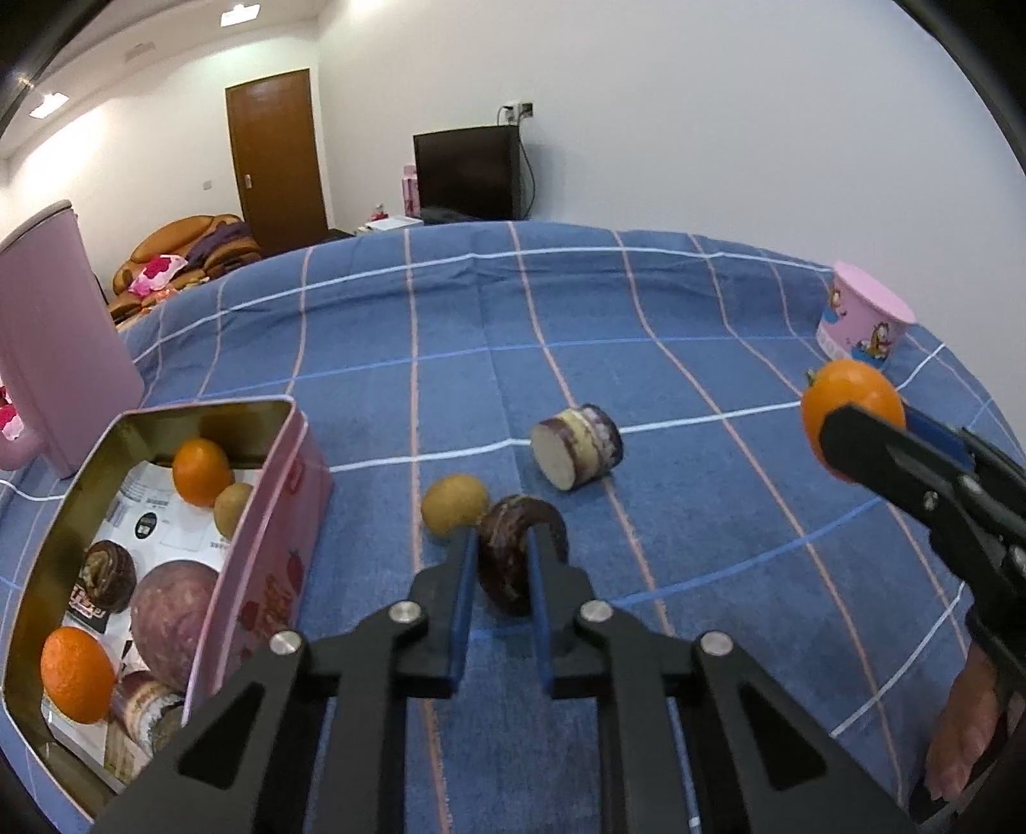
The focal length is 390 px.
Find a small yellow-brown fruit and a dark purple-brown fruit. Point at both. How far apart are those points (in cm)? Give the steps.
Small yellow-brown fruit: pixel (454, 504), depth ~ 14.9 cm
Dark purple-brown fruit: pixel (513, 557), depth ~ 11.2 cm
Offset in the image plane ~ 2.4 cm
Depth offset = 14.9 - 11.2 = 3.7 cm
Total distance = sqrt(offset in the image plane**2 + depth offset**2) = sqrt(2.4**2 + 3.7**2) = 4.4 cm
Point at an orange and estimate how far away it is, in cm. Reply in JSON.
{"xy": [201, 470], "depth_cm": 15.1}
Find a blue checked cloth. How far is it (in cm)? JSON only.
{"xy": [642, 334], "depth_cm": 28.3}
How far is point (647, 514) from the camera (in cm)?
16.5
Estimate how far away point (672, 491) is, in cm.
17.4
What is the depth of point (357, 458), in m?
0.192
